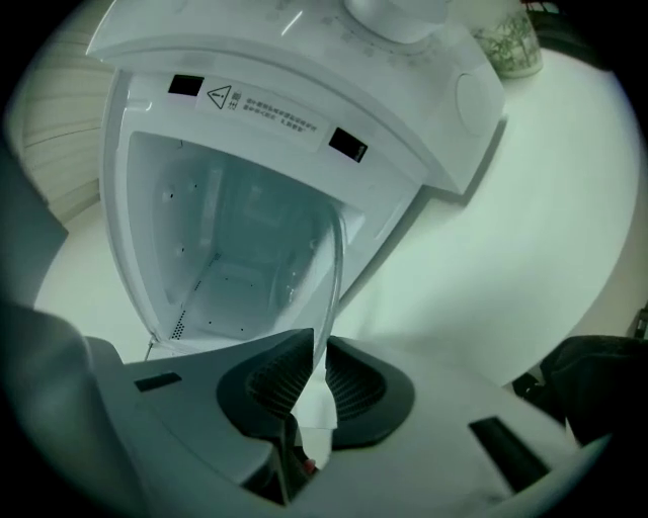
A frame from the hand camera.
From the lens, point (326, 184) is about 0.09 m away.
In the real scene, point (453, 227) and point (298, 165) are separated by 0.12 m, point to point.
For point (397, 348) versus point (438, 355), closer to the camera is point (438, 355).
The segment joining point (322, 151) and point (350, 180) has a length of 0.02 m.
